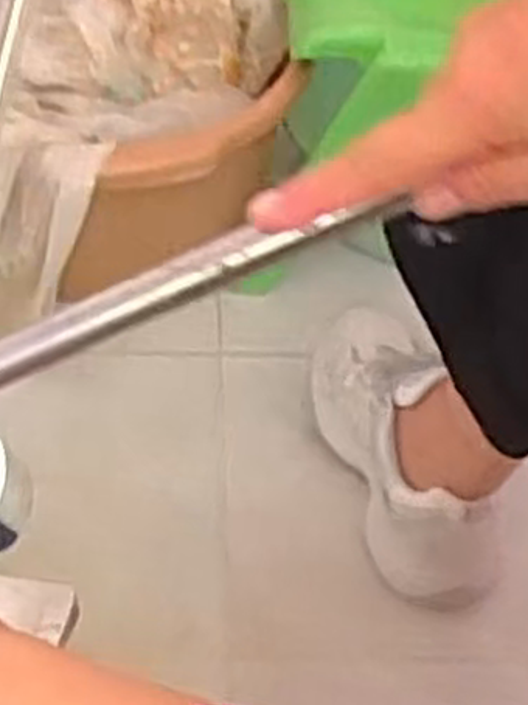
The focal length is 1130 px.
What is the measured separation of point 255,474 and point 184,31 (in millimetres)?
370

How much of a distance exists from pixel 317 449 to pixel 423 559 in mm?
176

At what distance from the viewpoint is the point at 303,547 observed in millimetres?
931

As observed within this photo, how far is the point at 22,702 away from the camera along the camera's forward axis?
36.7 cm

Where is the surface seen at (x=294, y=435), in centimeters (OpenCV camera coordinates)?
(2.6, 7.3, 99.4)

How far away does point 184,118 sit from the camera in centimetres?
90.8

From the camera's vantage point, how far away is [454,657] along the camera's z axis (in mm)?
865

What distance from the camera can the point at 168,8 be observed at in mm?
922

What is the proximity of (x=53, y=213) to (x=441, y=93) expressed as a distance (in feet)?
1.843

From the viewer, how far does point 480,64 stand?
14.89 inches

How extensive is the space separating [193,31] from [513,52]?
61.0cm

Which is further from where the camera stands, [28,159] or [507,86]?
[28,159]

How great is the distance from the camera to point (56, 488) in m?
0.923

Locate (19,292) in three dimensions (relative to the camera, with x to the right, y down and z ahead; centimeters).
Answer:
(-21.0, -5.1, 96.3)

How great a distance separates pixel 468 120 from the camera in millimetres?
380

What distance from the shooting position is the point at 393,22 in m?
0.928

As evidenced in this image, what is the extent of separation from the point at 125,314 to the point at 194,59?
552mm

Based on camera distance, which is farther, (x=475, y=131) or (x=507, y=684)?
(x=507, y=684)

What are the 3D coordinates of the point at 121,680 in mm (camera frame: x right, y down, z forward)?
(-51, 118, 397)

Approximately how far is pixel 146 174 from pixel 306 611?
36.4cm

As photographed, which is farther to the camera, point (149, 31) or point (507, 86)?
point (149, 31)
